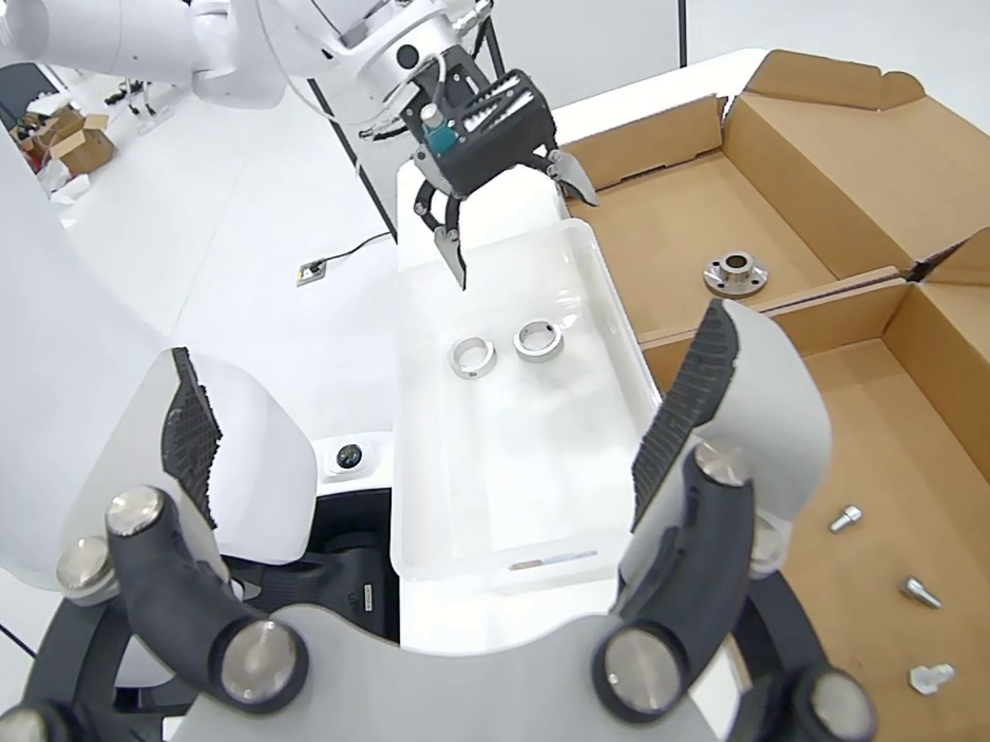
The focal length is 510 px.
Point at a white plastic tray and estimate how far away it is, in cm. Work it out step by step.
Location: (512, 464)
Endpoints: (521, 589), (530, 232)
Size in pixels = √((530 - 521)² + (589 - 232)²) = 357 px
Physical size ≈ 31.4 cm
Distance from the camera = focal length × physical size / size in pixels = 510 × 31.4 / 357 = 44.9 cm
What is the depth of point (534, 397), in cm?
48.2
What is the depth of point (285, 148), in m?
2.962
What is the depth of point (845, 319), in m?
0.394
